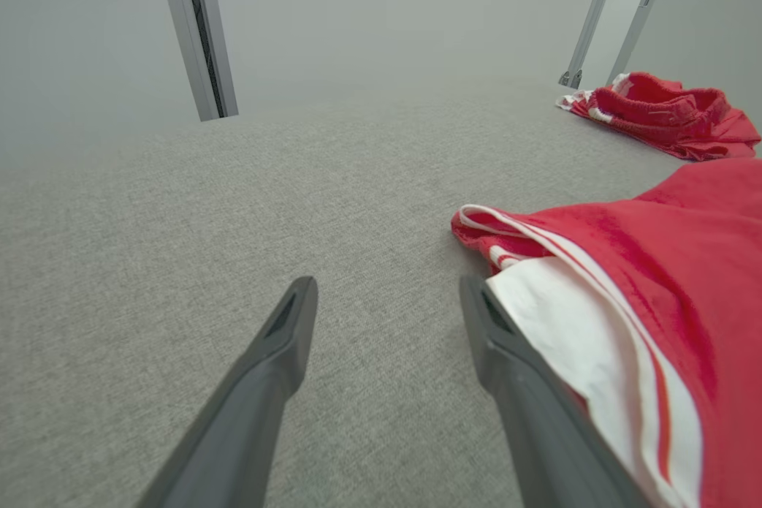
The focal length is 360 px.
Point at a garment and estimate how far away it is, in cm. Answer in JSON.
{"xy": [681, 119], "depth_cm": 30.0}
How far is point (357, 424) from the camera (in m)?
0.123
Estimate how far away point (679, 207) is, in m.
0.186
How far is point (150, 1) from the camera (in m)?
0.451
